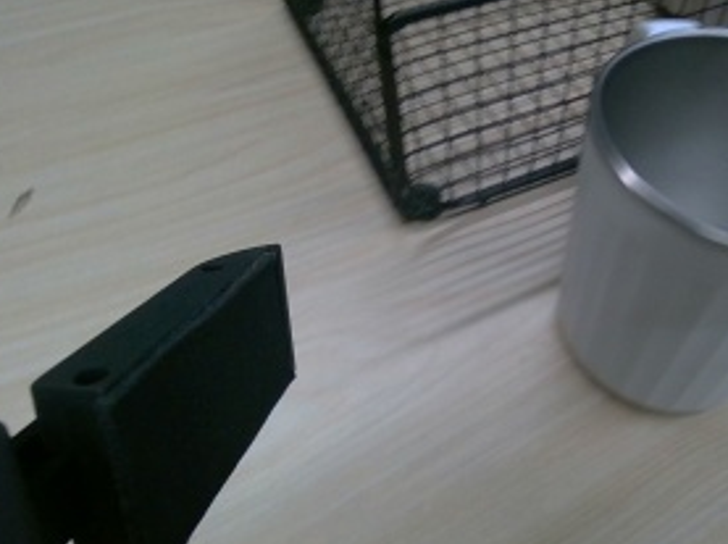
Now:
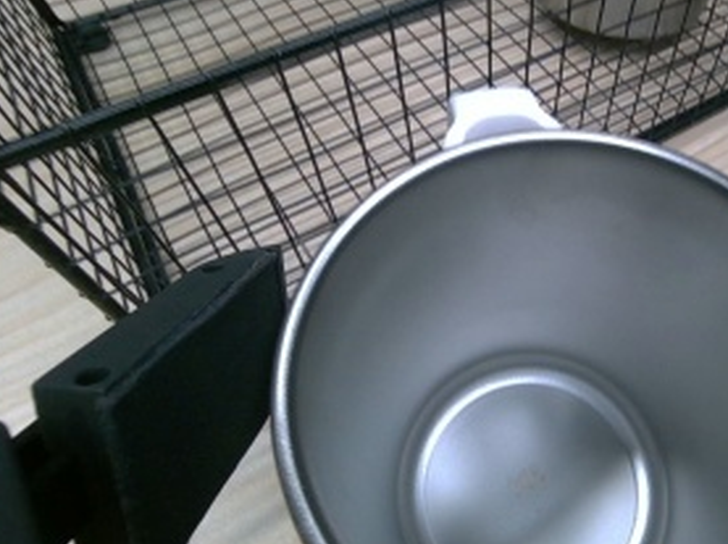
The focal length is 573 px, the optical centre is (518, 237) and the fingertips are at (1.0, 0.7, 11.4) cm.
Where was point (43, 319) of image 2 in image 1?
[307, 182]
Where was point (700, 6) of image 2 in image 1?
out of view
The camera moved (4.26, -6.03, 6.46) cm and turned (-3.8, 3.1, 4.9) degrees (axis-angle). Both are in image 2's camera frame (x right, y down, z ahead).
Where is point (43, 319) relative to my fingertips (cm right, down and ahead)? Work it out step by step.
In image 1: (307, 182)
Lens distortion: small
Without the rotation = (307, 182) rotated by (3.8, -3.1, -4.9) degrees = (264, 162)
Shift in x = 264 − 43 = 221 px
Pixels from centre = 264 − 518 = -254 px
Depth = (focal length × move right − pixels from centre × move ahead) ÷ shift = (573 × 4.26 − (-254) × 6.46) ÷ 221 = (2440.98 − (-1640.84)) ÷ 221 = 4081.82 ÷ 221 = 18.5 cm
Right of the camera ≈ -15.5 cm
Down from the camera ≈ 2.7 cm
Offset = (right, down, depth) − fingertips = (-15.5, 2.7, 18.5) − (1.0, 0.7, 11.4) = (-16.5, 2.0, 7.1) cm
Between the fingers? no
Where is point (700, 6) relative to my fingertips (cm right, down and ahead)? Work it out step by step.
In image 1: out of view, so can't triangulate
Depth ≈ 27.9 cm
Right of the camera = (x − centre x) × depth ÷ focal length = (700 − 518) × 27.9 ÷ 573 = 8.9 cm
Down from the camera = (y − centre y) × depth ÷ focal length = (6 − 237) × 27.9 ÷ 573 = -11.2 cm
Offset = (right, down, depth) − fingertips = (8.9, -11.2, 27.9) − (1.0, 0.7, 11.4) = (7.9, -11.9, 16.5) cm
Between the fingers? no
